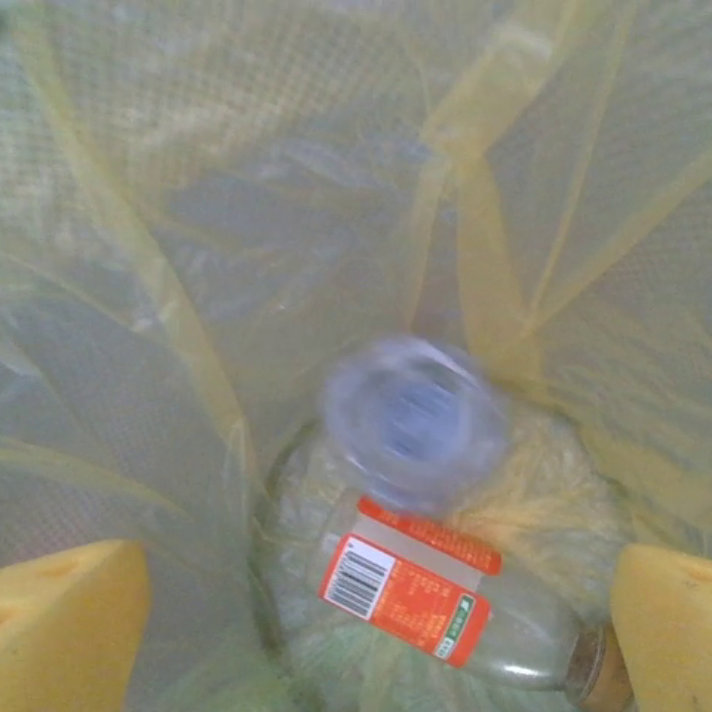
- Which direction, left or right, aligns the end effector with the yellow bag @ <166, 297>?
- Relative to the gripper, the yellow bag @ <166, 297> is on the left.
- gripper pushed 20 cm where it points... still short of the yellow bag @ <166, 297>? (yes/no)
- No
